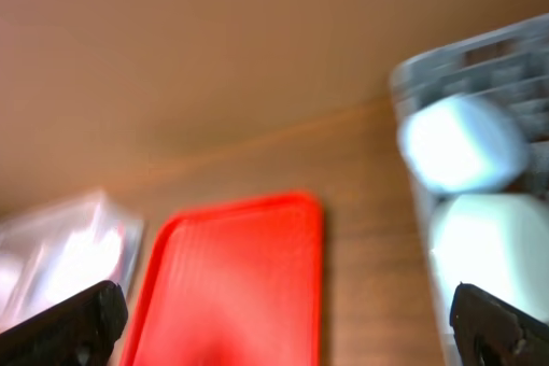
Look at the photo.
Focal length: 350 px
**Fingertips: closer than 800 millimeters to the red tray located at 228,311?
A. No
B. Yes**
B

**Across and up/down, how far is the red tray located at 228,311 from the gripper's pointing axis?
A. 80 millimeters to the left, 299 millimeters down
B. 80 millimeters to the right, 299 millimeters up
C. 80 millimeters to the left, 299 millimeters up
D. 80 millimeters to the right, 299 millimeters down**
A

